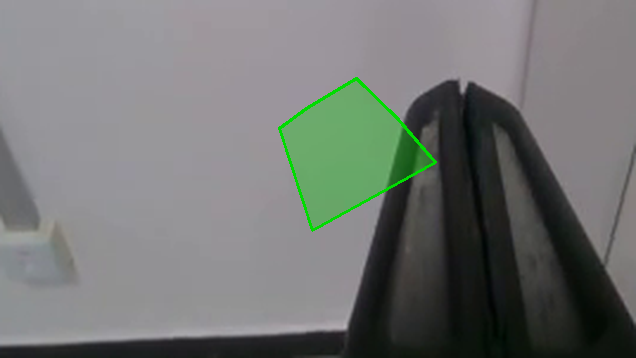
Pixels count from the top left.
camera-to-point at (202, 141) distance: 86.0 centimeters
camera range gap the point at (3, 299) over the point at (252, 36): 28.5 centimeters
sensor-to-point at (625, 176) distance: 50.5 centimeters
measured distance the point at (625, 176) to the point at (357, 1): 33.1 centimeters
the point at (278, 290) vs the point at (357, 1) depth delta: 30.8 centimeters
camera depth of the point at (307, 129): 84.6 centimeters
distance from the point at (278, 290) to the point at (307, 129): 28.4 centimeters
